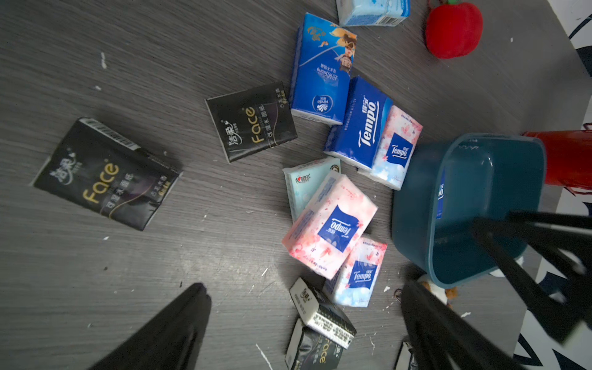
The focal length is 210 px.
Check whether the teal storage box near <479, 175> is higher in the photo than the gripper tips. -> Yes.
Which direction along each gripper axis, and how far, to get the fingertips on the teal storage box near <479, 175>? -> 28.8cm to the right; 5.7cm down; 23.6cm forward.
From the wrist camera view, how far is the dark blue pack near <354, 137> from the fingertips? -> 14.4cm.
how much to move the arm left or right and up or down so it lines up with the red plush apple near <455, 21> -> 17.2cm to the right; 13.1cm up.
